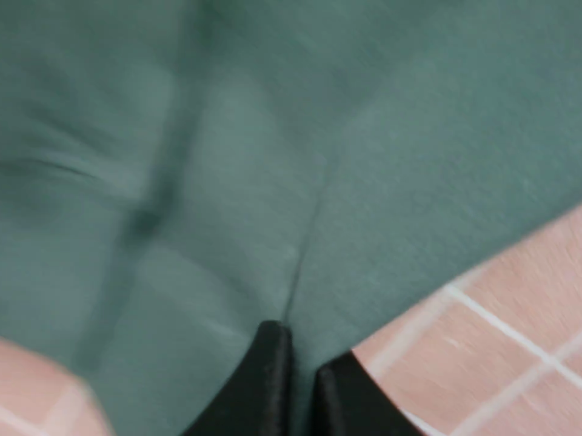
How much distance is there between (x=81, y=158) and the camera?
15.1 cm

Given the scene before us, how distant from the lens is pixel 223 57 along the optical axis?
0.138 metres

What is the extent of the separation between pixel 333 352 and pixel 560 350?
10.9 centimetres

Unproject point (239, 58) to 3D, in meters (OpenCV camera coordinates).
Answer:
(-0.013, -0.040, 0.138)

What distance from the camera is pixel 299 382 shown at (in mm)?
97

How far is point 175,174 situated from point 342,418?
0.308ft

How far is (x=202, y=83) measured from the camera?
0.141 m

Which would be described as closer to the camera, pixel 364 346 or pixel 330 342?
pixel 330 342

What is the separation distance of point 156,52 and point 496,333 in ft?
0.427

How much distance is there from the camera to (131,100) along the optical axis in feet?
0.471

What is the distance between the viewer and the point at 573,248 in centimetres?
15.6

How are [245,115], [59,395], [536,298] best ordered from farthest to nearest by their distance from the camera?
1. [59,395]
2. [536,298]
3. [245,115]

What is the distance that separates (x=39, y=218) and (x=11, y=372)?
0.072 m

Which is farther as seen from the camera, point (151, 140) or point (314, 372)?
point (151, 140)

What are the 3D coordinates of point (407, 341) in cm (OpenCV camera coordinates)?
(3.8, 4.0, 17.7)

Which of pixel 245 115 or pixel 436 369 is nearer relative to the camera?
pixel 245 115

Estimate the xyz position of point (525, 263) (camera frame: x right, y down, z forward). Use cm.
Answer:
(6.8, 1.3, 16.0)

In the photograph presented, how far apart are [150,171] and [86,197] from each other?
21mm

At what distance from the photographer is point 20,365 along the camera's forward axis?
7.69 inches

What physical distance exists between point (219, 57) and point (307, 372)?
0.268ft

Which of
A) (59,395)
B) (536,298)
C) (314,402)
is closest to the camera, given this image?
(314,402)

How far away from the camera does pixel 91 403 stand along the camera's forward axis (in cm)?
20.2

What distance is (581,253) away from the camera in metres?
0.157
